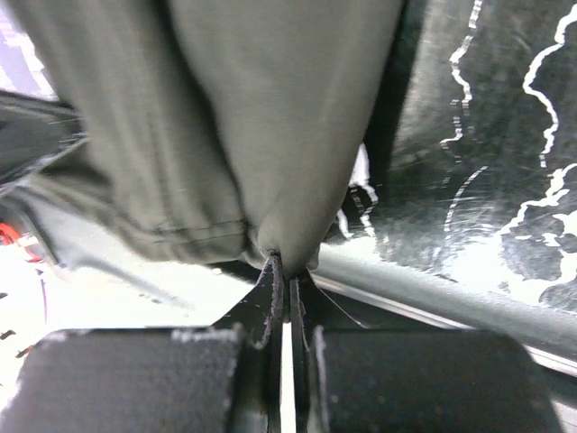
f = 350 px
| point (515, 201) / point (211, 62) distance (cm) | 10.8 |
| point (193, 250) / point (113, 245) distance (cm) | 13.6 |
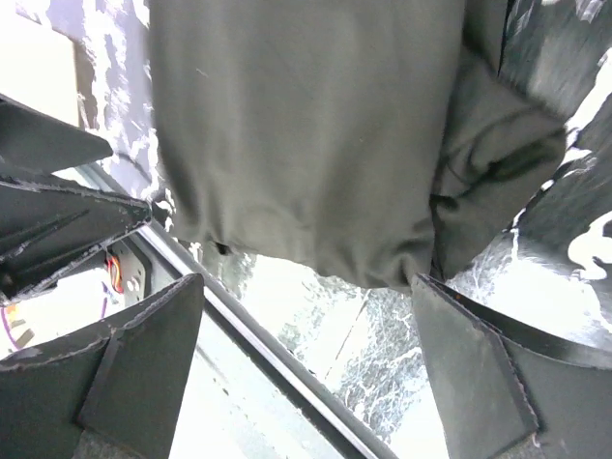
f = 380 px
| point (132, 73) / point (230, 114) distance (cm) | 19.4 |
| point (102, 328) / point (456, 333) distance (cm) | 9.1 |
